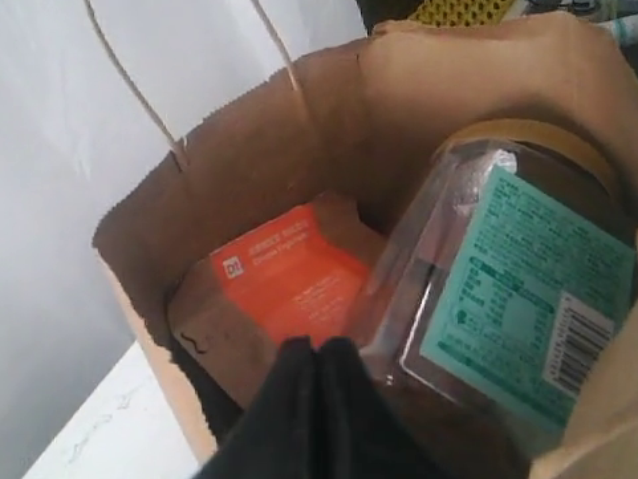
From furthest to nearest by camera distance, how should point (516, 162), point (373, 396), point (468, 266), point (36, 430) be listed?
point (36, 430), point (516, 162), point (468, 266), point (373, 396)

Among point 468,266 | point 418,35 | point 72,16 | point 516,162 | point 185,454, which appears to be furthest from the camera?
point 72,16

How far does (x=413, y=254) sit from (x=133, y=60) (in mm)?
472

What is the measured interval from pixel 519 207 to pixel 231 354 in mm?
136

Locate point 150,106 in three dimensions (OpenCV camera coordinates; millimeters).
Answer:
(-165, -130, 634)

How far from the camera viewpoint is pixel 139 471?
0.482 metres

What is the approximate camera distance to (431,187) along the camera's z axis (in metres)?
0.250

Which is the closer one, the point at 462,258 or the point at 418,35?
the point at 462,258

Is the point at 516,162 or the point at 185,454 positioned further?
the point at 185,454

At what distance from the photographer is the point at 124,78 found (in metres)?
0.601

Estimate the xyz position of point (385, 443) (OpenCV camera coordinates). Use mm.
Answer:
(8, 25, 82)

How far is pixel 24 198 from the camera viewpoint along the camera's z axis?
0.554 meters

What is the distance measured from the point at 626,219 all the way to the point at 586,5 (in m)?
1.703

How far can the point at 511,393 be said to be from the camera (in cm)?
19.5

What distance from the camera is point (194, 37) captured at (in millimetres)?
659

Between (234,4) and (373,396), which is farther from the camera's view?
(234,4)

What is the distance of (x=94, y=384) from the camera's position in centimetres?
67.1

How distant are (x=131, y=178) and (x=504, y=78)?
17.22 inches

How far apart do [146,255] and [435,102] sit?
6.32 inches

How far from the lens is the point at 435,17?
6.631ft

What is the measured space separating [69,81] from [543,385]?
49.1cm

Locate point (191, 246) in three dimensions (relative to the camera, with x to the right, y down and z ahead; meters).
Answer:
(-0.058, 0.003, 0.296)

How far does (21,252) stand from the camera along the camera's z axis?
1.857 ft
